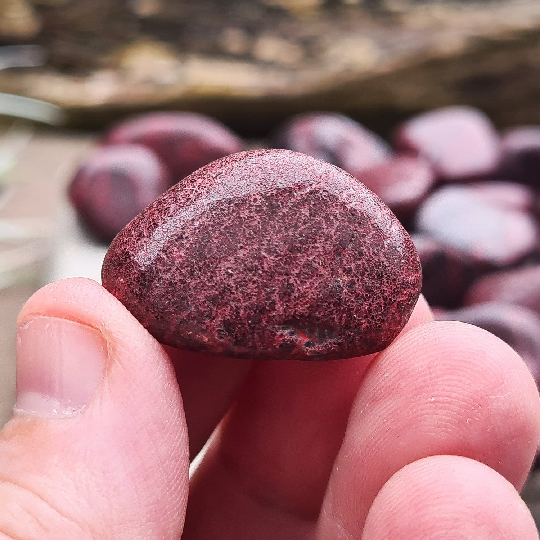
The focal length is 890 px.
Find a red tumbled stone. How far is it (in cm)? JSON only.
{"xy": [268, 262], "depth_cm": 10.1}
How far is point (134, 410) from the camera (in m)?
0.10
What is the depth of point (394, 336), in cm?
10.7
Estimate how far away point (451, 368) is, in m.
0.10
